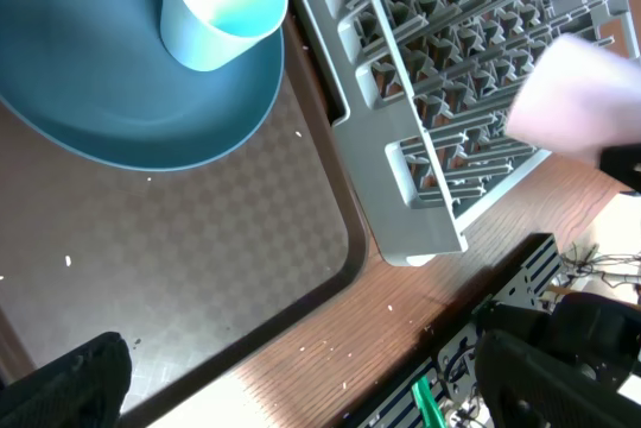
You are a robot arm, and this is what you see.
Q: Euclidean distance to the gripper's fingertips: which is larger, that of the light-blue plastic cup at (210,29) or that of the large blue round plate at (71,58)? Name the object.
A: The large blue round plate
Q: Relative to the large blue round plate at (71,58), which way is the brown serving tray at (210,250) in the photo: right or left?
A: Right
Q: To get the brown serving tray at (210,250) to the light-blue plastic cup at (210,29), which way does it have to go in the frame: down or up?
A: Up
